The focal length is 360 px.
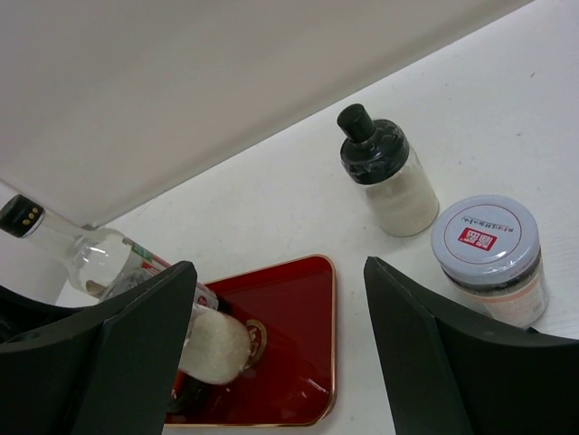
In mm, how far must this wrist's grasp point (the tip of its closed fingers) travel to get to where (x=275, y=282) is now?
280

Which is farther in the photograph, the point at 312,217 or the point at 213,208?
the point at 213,208

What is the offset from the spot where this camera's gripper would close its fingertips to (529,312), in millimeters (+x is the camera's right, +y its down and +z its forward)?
(172, 44, 97)

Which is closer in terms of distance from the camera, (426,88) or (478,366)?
(478,366)

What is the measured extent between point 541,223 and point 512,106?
155mm

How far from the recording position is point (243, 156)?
64.5 centimetres

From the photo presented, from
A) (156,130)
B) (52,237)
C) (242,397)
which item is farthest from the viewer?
(156,130)

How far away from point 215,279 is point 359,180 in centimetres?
27.0

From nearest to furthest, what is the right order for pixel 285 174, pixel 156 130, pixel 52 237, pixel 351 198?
pixel 52 237 < pixel 351 198 < pixel 285 174 < pixel 156 130

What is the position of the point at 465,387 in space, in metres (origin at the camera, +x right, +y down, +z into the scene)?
(0.032, 0.030, 0.065)

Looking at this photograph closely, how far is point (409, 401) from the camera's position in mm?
96

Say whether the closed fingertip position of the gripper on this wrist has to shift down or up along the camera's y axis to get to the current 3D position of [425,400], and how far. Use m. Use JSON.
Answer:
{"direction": "down", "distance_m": 0.023}

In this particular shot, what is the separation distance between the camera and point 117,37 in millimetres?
534

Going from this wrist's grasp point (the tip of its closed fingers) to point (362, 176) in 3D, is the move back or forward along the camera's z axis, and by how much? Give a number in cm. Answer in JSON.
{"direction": "forward", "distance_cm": 15.7}

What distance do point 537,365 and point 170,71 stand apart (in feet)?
2.088

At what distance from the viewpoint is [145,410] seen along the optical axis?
0.319 ft

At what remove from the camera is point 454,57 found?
48.1cm

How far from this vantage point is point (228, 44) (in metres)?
0.541

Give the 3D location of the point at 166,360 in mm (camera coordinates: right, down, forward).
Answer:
(-40, 45, 114)

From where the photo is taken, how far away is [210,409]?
37.3 cm

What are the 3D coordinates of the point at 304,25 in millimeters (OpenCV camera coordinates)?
(20, -284, 516)

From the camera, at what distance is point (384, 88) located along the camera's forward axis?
531mm

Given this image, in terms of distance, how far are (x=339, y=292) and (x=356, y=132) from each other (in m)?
0.166

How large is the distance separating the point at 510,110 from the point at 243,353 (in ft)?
1.234

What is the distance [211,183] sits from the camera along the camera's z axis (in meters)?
0.655

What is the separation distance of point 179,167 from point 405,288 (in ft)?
2.335

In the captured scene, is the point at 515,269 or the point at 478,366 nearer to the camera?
the point at 478,366
